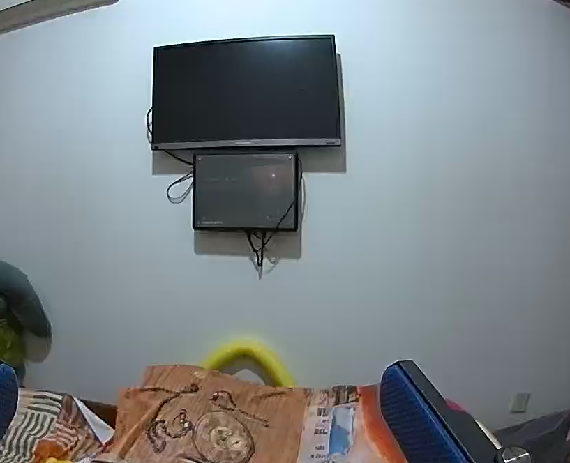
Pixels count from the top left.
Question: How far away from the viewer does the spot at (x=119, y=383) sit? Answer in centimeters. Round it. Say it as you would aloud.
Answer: One hundred seventy-one centimetres

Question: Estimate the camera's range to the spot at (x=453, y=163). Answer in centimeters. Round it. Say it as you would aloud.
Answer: One hundred sixty-one centimetres

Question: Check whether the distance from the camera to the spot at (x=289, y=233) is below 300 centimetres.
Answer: Yes

